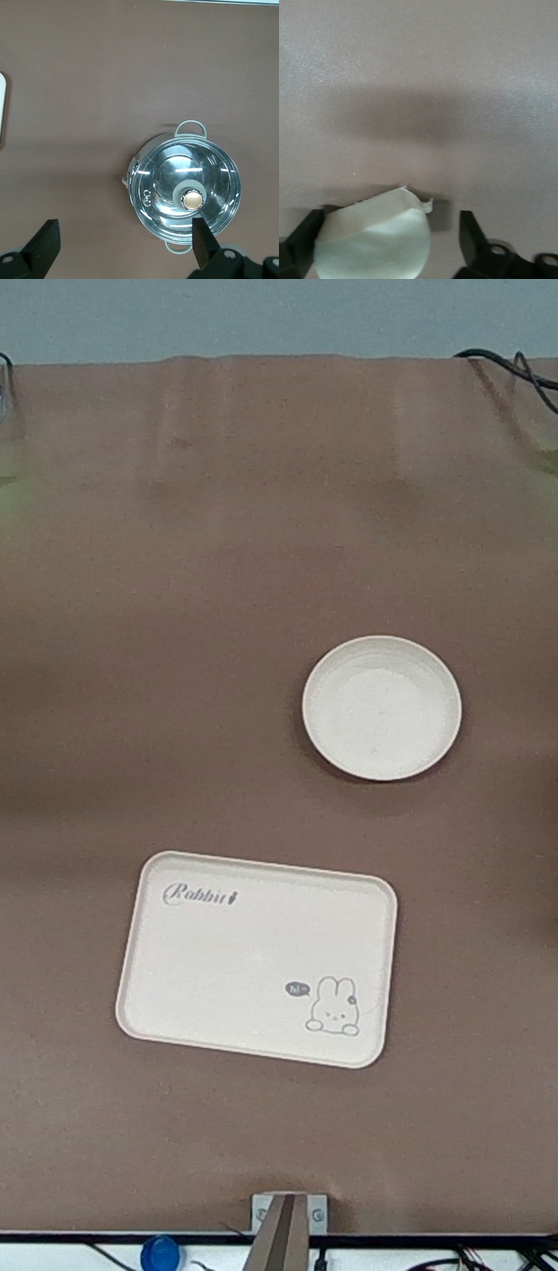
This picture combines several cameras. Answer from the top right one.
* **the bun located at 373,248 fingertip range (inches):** 1.6
